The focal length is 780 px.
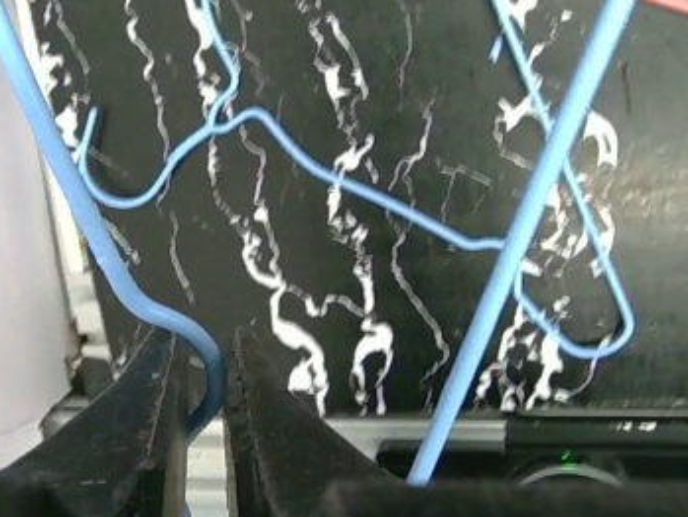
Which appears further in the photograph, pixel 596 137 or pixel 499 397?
pixel 499 397

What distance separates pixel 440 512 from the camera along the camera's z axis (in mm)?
33

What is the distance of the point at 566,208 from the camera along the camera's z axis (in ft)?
1.282

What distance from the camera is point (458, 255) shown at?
0.406 m

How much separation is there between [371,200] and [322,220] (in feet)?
0.093

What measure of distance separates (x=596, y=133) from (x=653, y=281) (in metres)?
0.077

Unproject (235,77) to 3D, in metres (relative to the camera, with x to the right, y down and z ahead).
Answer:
(-0.056, -0.093, 0.392)

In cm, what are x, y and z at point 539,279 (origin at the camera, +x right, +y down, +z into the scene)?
(9.5, 1.0, 40.3)

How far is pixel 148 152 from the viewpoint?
41.4cm

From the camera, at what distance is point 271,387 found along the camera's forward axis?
0.105 metres

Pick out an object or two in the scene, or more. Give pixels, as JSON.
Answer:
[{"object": "blue hanger", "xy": [95, 231]}]

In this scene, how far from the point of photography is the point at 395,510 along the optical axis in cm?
3.3

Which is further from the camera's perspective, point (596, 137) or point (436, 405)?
point (436, 405)

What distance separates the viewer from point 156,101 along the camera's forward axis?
405mm

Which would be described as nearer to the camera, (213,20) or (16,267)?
(213,20)

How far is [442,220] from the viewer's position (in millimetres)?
402

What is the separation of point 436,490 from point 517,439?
41.5cm

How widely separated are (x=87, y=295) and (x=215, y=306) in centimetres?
8.5
